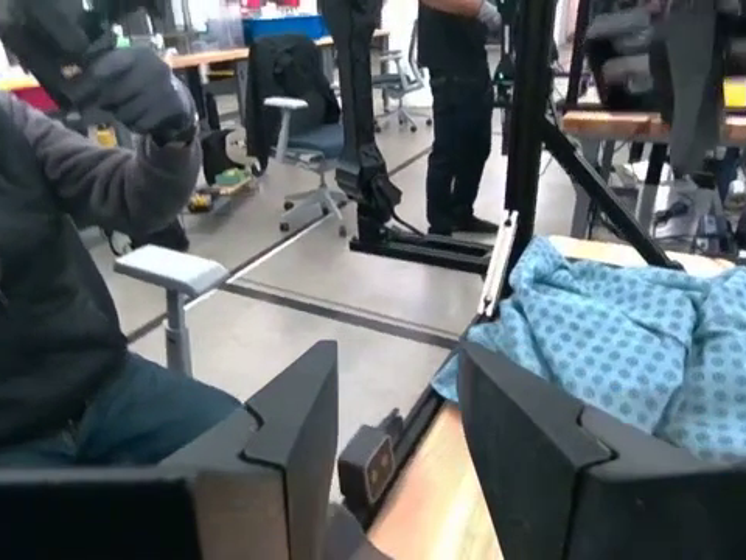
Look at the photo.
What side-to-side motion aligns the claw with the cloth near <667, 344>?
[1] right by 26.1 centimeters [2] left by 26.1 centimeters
1
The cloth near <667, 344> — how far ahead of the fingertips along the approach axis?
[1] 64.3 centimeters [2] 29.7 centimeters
2
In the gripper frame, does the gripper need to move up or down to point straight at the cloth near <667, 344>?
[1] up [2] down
2
